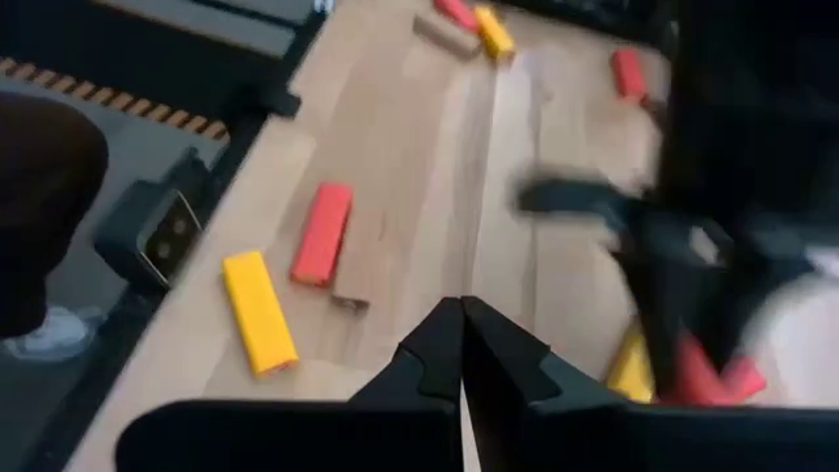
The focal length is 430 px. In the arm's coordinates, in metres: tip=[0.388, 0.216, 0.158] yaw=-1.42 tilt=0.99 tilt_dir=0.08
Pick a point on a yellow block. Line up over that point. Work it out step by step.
Yellow block: at (269, 342)
Where the gripper would land: (408, 433)
Offset right in the picture ≈ -0.080 m
Offset up in the picture ≈ 0.040 m
Picture right, in the arm's axes = (cos(yaw), sin(yaw)) = (cos(-1.42), sin(-1.42)) = (0.150, -0.989)
Picture up, in the arm's axes = (-sin(yaw), cos(yaw)) = (0.989, 0.150)
Move = offset right * picture right + offset up * picture up = -0.080 * (0.150, -0.989) + 0.040 * (0.989, 0.150) = (0.028, 0.085) m
New position = tip + move = (0.388, 0.216) + (0.028, 0.085) = (0.416, 0.301) m
Distance to move = sqrt(0.028^2 + 0.085^2) = 0.089 m
Lined up to begin with (within 0.02 m)? 0.089 >= 0.02, so no
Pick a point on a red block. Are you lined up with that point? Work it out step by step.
Red block: at (312, 269)
Where the gripper would land: (408, 433)
Offset right in the picture ≈ -0.064 m
Offset up in the picture ≈ 0.090 m
Picture right, in the arm's axes = (cos(yaw), sin(yaw)) = (cos(-1.42), sin(-1.42)) = (0.150, -0.989)
Picture up, in the arm's axes = (-sin(yaw), cos(yaw)) = (0.989, 0.150)
Move = offset right * picture right + offset up * picture up = -0.064 * (0.150, -0.989) + 0.090 * (0.989, 0.150) = (0.079, 0.077) m
New position = tip + move = (0.388, 0.216) + (0.079, 0.077) = (0.467, 0.293) m
Distance to move = sqrt(0.079^2 + 0.077^2) = 0.110 m
Lined up (within 0.02 m)? 0.110 >= 0.02, so no
